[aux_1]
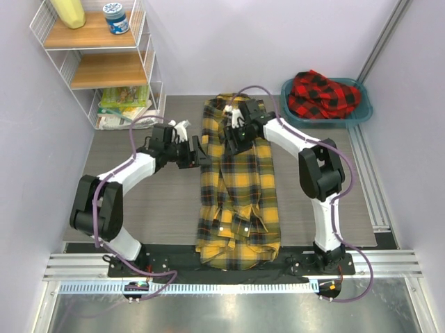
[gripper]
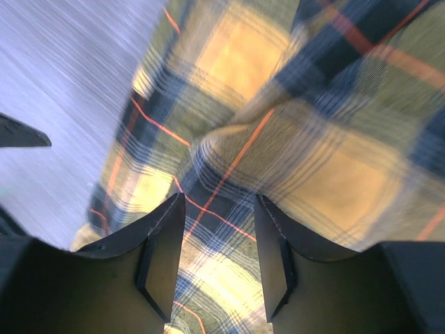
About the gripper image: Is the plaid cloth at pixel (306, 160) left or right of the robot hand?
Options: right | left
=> right
